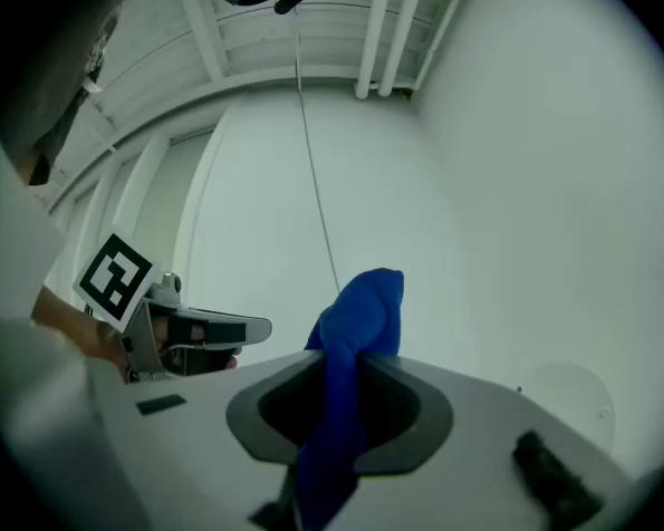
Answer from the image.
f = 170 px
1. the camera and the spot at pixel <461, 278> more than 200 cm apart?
No.
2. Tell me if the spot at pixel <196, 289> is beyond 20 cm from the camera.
Yes.
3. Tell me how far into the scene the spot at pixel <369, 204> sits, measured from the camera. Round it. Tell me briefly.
The depth of the spot at pixel <369, 204> is 66 cm.
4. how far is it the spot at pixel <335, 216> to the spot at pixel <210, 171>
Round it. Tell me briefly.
The distance from the spot at pixel <335, 216> to the spot at pixel <210, 171> is 61 cm.
